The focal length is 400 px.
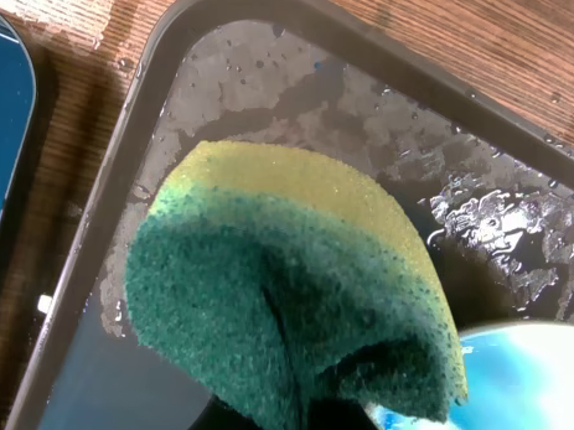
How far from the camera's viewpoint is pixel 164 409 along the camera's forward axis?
0.217 meters

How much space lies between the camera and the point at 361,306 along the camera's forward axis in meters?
0.065

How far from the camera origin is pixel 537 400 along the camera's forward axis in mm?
209

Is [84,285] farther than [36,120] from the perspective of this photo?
Yes

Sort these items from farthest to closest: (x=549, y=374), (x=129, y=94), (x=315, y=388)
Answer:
(x=549, y=374) → (x=129, y=94) → (x=315, y=388)

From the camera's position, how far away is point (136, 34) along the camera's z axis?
166 millimetres

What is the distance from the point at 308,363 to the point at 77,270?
15.1cm

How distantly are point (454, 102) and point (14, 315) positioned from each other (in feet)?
0.755

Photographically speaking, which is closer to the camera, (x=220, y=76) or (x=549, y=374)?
(x=220, y=76)

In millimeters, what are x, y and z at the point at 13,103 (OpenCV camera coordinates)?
(-111, -45, 161)

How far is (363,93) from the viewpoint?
0.186 m

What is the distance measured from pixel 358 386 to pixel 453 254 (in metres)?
0.171

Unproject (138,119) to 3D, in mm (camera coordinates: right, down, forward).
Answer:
(-61, -39, 166)

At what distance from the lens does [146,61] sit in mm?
155

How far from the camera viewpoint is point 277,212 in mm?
65

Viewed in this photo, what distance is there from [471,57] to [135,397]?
0.796 ft

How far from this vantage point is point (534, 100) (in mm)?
206

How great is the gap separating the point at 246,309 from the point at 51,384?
0.189 metres

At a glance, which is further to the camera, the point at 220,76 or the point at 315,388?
the point at 220,76

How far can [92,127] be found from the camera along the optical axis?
0.567ft

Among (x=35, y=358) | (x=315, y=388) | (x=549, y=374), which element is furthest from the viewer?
(x=549, y=374)

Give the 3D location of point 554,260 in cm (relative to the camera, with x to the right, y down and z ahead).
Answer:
(15.7, 2.7, 23.3)

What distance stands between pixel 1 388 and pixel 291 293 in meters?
0.210
